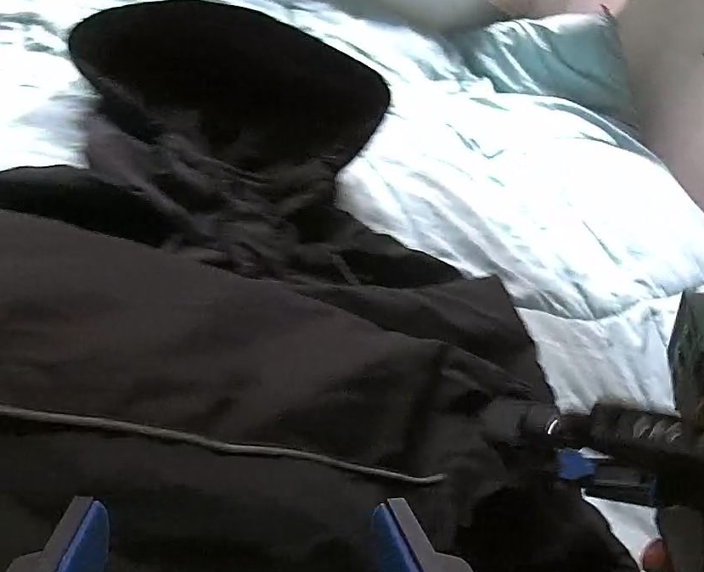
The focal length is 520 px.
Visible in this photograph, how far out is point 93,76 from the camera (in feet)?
1.127

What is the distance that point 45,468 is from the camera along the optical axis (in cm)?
14.2

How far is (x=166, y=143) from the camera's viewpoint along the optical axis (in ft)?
1.124

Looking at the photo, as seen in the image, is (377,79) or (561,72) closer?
(377,79)

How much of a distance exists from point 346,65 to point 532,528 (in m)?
0.369

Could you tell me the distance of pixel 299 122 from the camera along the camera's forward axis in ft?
1.362

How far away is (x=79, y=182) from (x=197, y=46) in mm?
167

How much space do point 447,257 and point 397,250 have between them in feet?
0.352

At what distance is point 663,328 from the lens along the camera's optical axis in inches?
24.00

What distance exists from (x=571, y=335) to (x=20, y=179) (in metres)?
0.536

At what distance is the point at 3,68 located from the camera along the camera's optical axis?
0.357 metres

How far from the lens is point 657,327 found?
0.609m

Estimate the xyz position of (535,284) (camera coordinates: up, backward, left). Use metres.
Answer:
(0.007, -0.588, -0.215)

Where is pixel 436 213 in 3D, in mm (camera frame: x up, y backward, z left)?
(79, -563, -92)

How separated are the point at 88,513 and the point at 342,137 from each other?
0.374 m

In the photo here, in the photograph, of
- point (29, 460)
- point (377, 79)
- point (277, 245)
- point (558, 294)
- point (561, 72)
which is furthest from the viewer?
point (561, 72)

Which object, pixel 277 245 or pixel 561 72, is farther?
pixel 561 72

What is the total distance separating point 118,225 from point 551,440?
261mm

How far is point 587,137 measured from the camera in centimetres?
86.7

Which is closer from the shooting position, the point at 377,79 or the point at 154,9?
the point at 154,9

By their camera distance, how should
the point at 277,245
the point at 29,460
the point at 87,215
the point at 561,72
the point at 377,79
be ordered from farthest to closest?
the point at 561,72 > the point at 377,79 > the point at 277,245 > the point at 87,215 > the point at 29,460

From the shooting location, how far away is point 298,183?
38.0 centimetres

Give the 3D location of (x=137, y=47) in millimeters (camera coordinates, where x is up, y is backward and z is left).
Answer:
(193, -356, 155)
